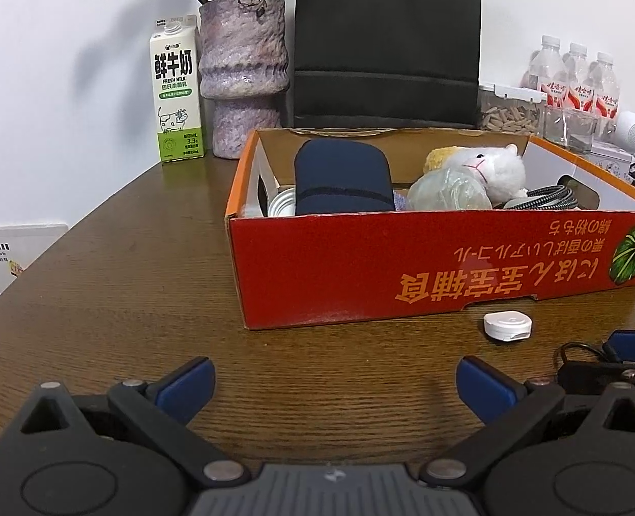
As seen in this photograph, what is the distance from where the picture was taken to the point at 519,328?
0.18 meters

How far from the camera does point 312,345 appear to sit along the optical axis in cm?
20.4

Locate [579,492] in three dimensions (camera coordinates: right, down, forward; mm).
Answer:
(43, 38, 42)

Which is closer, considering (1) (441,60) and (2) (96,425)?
(2) (96,425)

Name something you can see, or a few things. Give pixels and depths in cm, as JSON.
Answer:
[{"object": "brown wooden table", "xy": [100, 292], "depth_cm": 25.2}]

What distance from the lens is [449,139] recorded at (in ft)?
1.27

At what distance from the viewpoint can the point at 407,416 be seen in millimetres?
160

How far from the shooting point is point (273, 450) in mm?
147

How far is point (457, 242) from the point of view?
19.2cm

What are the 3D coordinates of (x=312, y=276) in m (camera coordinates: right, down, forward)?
(-0.003, 0.009, 0.195)

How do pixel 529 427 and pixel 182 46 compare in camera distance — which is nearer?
pixel 529 427

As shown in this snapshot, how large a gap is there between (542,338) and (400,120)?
1.242ft

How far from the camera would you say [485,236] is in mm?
192

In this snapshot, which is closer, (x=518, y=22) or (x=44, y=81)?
(x=518, y=22)

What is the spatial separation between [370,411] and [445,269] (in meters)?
0.09

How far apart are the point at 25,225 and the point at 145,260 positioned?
78.3cm

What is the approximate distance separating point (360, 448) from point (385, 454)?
0.01 meters

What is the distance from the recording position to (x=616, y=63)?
1.554ft
